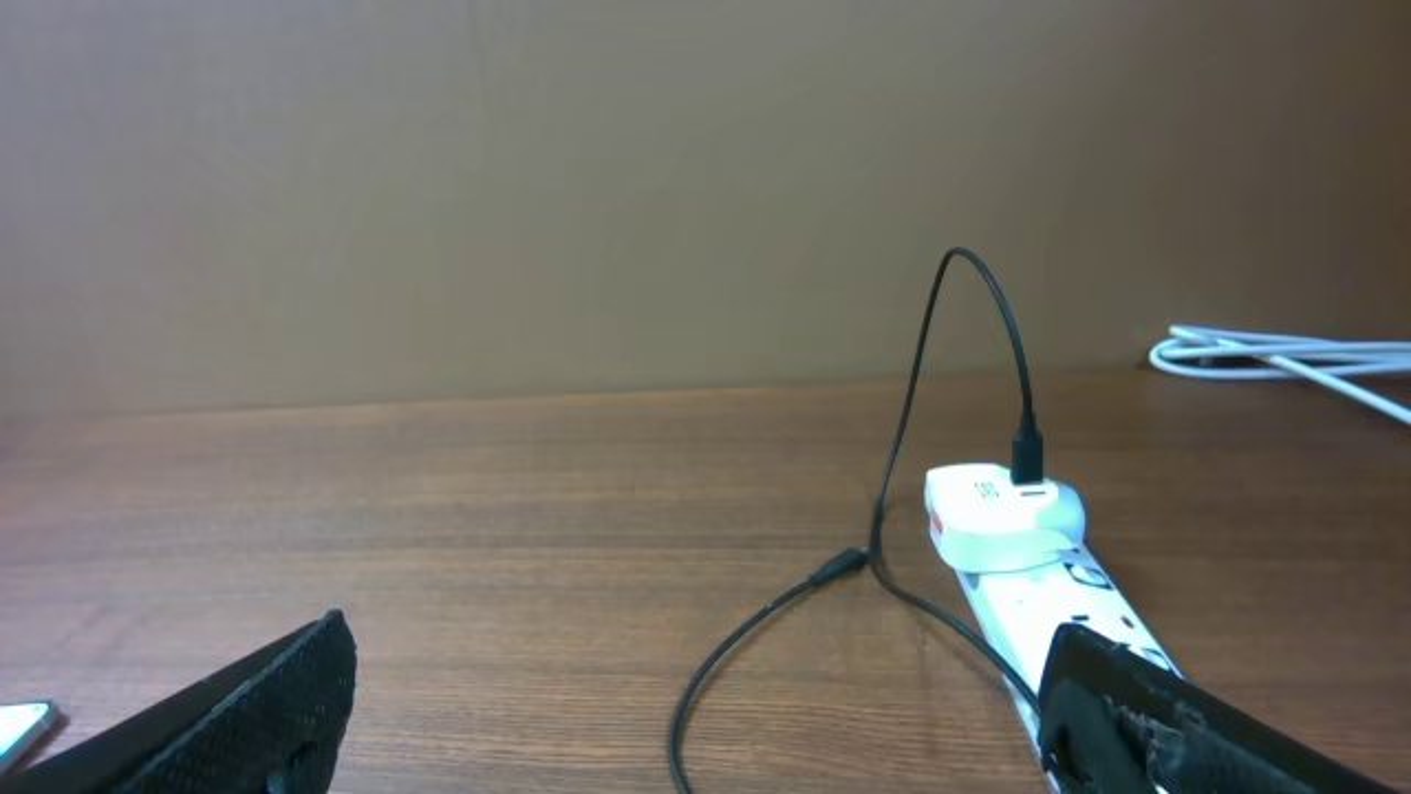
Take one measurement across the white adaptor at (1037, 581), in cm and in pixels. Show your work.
Actual size ≈ 6.4 cm
Endpoints: (976, 617), (1087, 553)
Size in the image = √((1087 − 976)² + (617 − 553)²) = 128 px
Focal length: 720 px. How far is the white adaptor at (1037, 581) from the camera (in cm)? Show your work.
Distance = focal length × actual size / size in the image = 720 × 6.4 / 128 = 36.0 cm
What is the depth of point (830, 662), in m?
0.337
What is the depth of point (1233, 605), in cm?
34.3
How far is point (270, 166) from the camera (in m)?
0.596
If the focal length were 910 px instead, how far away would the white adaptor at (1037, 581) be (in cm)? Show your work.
Distance = focal length × actual size / size in the image = 910 × 6.4 / 128 = 45.5 cm
